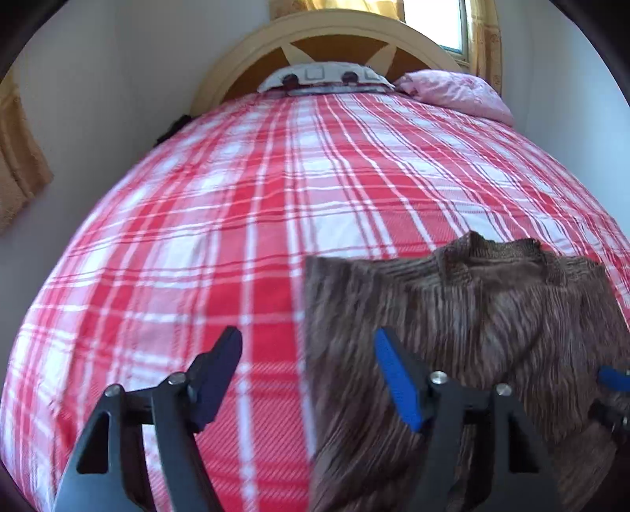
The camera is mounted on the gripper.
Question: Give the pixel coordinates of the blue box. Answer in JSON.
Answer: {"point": null}

Question: So how far away from us is the spot at pixel (177, 248) in this picture? [cm] Answer in JSON.
Answer: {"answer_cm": 23.9}

